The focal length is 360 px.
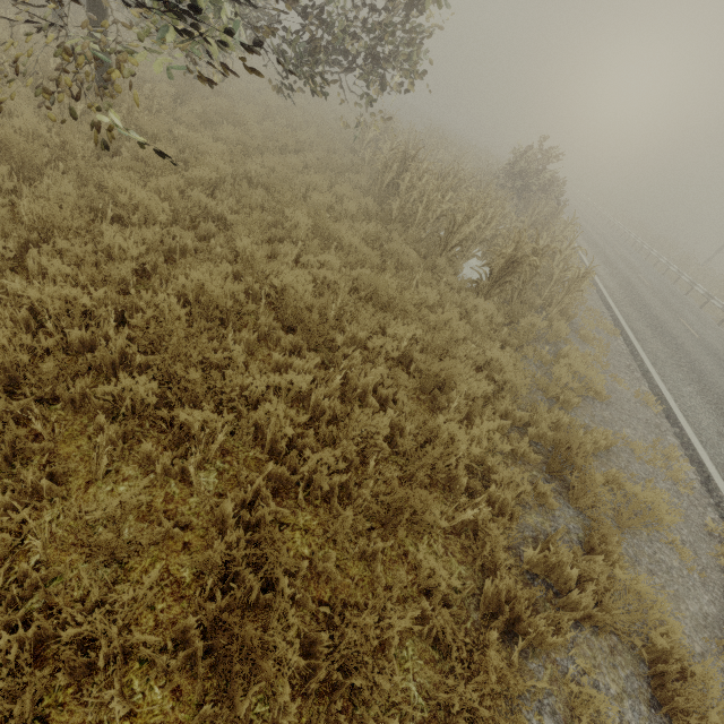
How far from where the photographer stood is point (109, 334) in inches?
144

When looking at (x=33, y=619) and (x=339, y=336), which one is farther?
(x=339, y=336)

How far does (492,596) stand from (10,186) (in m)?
7.32

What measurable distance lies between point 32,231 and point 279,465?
4.20 meters

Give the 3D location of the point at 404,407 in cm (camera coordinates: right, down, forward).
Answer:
(53, 58, 455)

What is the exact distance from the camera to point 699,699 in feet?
9.69

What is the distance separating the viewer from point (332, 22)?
777 cm

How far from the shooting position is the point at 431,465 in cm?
410

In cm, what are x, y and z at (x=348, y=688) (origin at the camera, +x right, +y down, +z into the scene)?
(-9, 223, 247)

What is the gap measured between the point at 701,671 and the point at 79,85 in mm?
8318

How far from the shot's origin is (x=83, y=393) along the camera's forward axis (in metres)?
3.28

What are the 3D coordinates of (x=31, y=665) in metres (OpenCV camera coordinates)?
(-1.92, 1.76, 2.10)

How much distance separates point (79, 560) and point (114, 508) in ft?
1.36

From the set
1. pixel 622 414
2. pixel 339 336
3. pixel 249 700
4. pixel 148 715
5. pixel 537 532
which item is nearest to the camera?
pixel 249 700

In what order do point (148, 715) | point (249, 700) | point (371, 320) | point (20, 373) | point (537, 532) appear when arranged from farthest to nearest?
1. point (371, 320)
2. point (537, 532)
3. point (20, 373)
4. point (148, 715)
5. point (249, 700)

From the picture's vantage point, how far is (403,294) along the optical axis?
6.09 m

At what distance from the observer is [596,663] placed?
3.16 meters

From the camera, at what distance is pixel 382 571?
325 cm

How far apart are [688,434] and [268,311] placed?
26.8 feet

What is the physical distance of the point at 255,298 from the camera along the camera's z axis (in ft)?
17.7

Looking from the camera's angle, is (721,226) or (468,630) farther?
(721,226)

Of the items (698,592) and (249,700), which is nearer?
(249,700)

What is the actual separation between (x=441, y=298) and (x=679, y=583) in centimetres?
546
